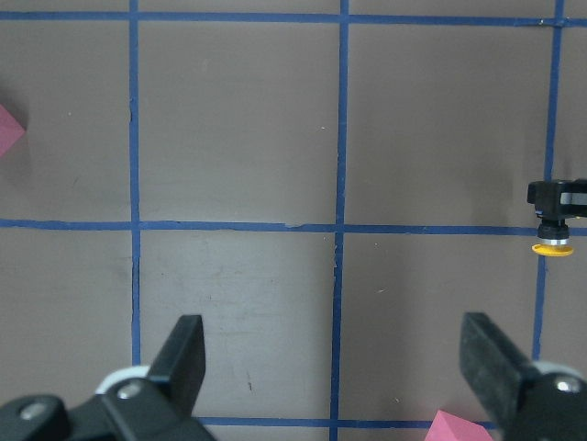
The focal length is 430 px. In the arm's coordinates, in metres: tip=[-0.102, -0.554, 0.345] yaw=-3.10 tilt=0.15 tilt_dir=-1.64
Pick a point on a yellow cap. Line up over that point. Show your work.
Yellow cap: at (553, 250)
Where the gripper would land: (313, 236)
Error right in the image ≈ 0.255 m
Error up in the image ≈ -0.014 m
Image right, in the arm's axes = (cos(yaw), sin(yaw)) = (cos(-3.10), sin(-3.10)) = (-0.999, -0.042)
Image up, in the arm's axes = (-sin(yaw), cos(yaw)) = (0.042, -0.999)
Move = error right × image right + error up × image up = 0.255 × (-0.999, -0.042) + (-0.014) × (0.042, -0.999) = (-0.255, 0.003) m
New position = tip + move = (-0.102, -0.554) + (-0.255, 0.003) = (-0.357, -0.551) m
Length of the move = √((-0.255)² + 0.003²) = 0.255 m
Lined up already (within 0.02 m)? 0.255 ≥ 0.02, so no
